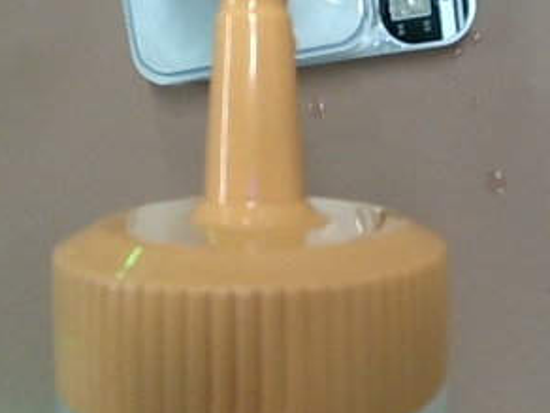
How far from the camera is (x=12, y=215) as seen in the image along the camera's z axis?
20.72 inches

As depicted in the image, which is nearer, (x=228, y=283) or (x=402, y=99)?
(x=228, y=283)

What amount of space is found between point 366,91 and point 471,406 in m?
0.20

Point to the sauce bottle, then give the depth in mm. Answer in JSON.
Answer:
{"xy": [253, 387], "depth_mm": 74}

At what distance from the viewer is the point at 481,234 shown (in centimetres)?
41.6

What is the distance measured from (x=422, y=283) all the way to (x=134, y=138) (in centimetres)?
23.1

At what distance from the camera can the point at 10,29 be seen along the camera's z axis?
50.2cm

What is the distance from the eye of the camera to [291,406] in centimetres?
7.5

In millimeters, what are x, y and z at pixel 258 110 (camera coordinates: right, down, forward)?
(-2, -12, 92)

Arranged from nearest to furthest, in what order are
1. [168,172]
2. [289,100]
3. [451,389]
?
[289,100]
[451,389]
[168,172]

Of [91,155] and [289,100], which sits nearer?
[289,100]

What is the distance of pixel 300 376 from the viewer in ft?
0.25

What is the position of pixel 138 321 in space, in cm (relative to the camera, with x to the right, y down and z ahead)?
(-1.4, 1.2, 7.6)

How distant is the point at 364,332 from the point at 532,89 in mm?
349

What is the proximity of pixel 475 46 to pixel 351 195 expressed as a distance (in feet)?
0.37

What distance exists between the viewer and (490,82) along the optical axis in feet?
1.32

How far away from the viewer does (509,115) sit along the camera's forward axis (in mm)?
401

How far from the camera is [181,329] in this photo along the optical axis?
74mm
